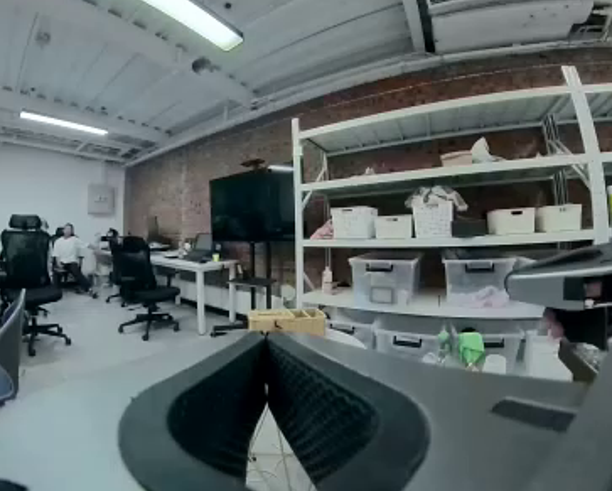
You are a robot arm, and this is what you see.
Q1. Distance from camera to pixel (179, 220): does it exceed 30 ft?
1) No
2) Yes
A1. 1

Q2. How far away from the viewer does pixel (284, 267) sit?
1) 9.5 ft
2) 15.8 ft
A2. 1

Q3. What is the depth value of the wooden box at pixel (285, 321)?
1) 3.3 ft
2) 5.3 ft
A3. 1

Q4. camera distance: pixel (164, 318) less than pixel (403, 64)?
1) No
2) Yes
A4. 1

